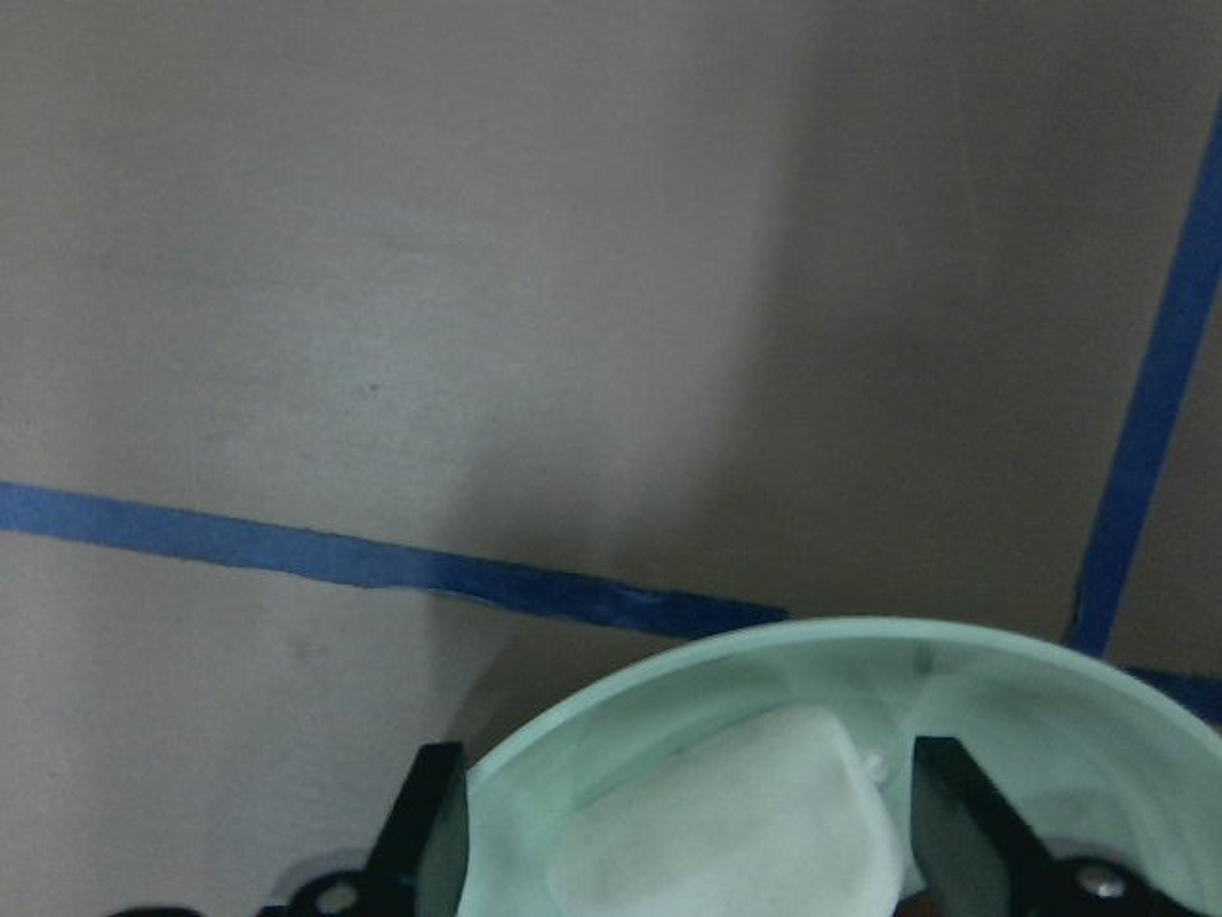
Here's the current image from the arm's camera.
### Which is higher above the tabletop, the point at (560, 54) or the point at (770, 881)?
point at (770, 881)

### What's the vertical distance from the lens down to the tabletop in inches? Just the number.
6.6

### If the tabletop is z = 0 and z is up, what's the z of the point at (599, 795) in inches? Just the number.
0.6

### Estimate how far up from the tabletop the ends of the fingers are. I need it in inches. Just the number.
1.0

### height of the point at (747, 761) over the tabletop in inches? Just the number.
1.0

